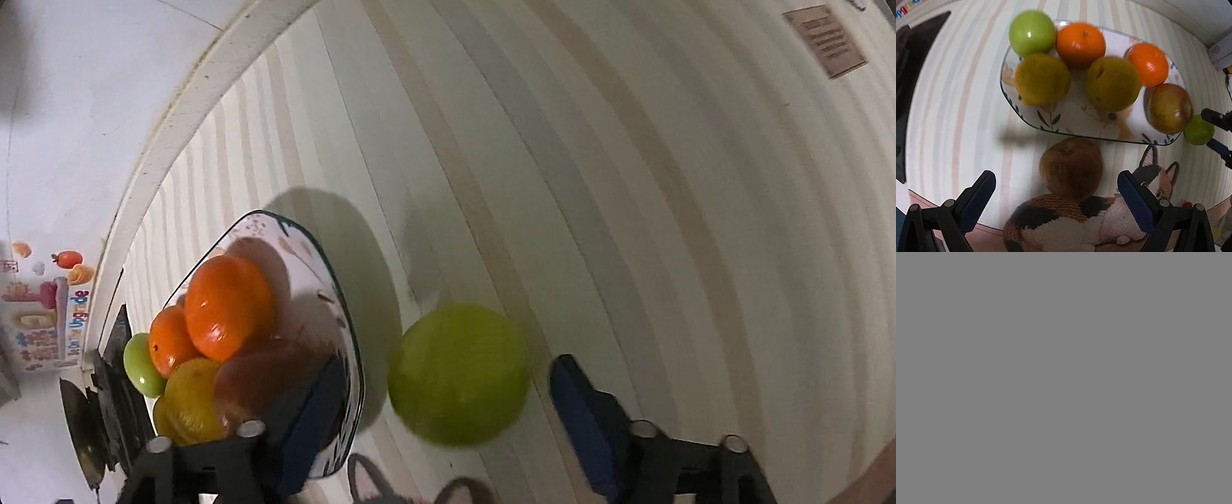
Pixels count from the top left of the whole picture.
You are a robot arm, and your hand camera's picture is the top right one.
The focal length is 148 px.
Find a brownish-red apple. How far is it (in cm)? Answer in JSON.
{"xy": [1071, 168], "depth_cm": 12.1}
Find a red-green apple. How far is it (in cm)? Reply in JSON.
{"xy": [1169, 108], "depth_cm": 12.8}
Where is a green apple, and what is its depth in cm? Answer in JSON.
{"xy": [1031, 32], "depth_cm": 13.0}
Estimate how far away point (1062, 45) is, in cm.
15.1
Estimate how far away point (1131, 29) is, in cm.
20.7
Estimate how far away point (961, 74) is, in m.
0.189
